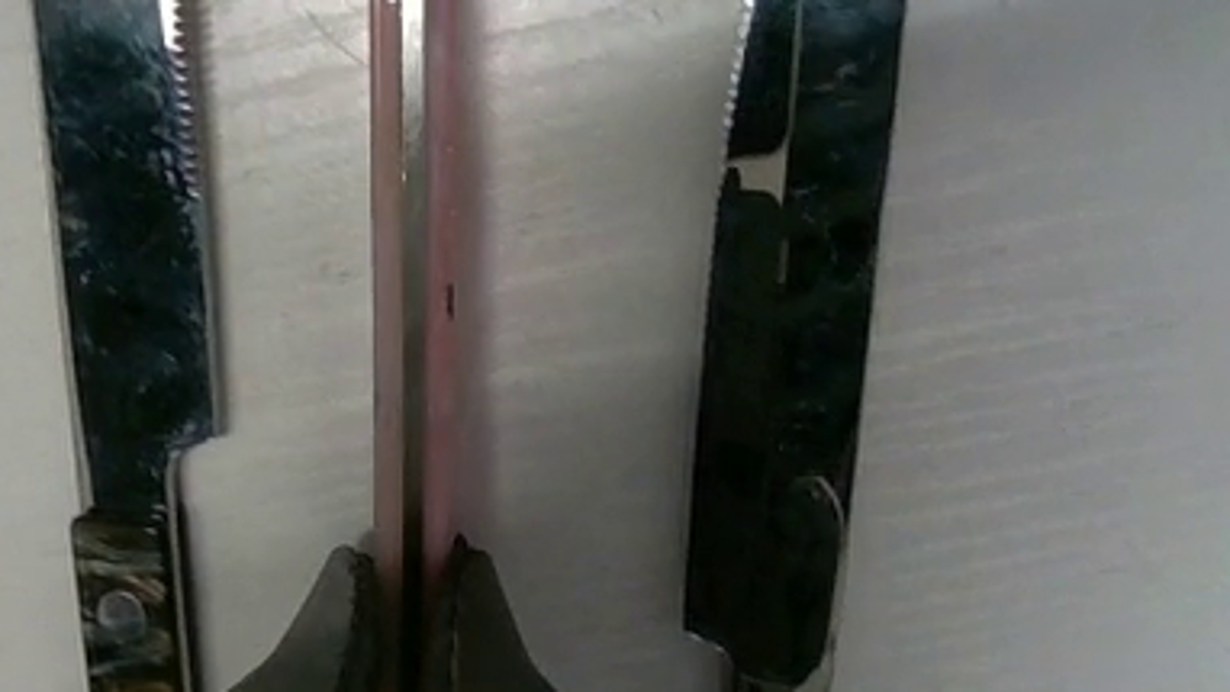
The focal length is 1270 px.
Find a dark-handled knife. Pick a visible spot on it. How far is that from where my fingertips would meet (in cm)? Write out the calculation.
Where the fingertips would meet: pixel (420, 584), depth ≈ 14.9 cm
Dark-handled knife: pixel (819, 46), depth ≈ 12.6 cm
Ahead = object depth − fingertip depth = 12.6 − 14.9 = -2.3 cm
Right of the fingertips ≈ 4.1 cm
Down from the fingertips ≈ -5.7 cm
Distance = √(ahead² + right² + down²) = √((-2.3)² + 4.1² + (-5.7)²) = 7.4 cm
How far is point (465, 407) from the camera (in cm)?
14.3
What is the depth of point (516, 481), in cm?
14.5
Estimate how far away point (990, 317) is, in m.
0.13
